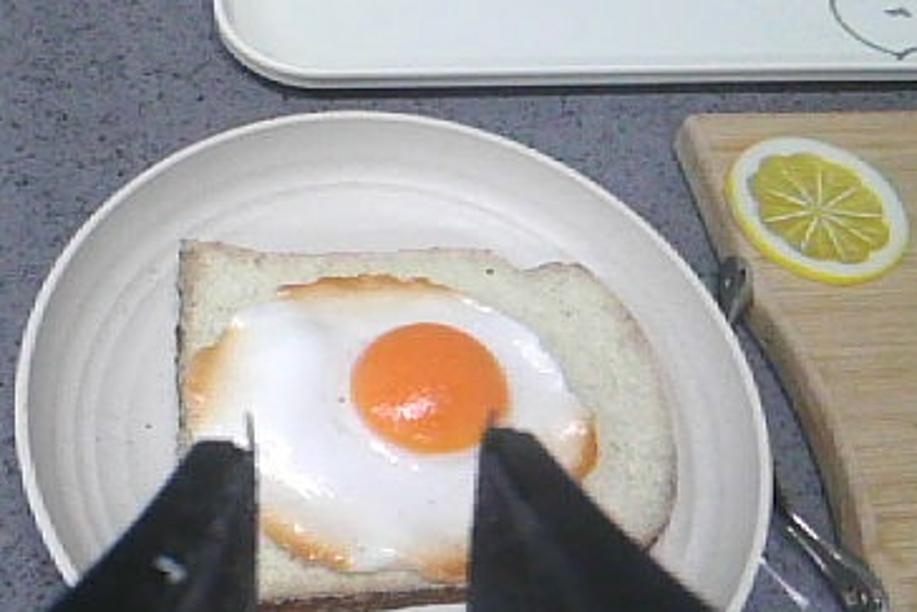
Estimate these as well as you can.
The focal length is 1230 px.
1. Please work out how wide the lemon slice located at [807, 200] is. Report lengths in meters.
0.059 metres
